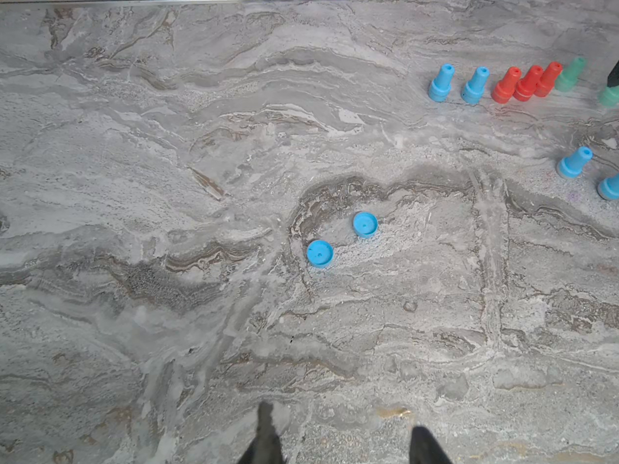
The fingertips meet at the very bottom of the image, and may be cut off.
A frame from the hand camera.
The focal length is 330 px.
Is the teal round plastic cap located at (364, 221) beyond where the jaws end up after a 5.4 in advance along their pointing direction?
Yes

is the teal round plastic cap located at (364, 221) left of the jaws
No

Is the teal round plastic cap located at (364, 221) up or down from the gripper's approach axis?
Down

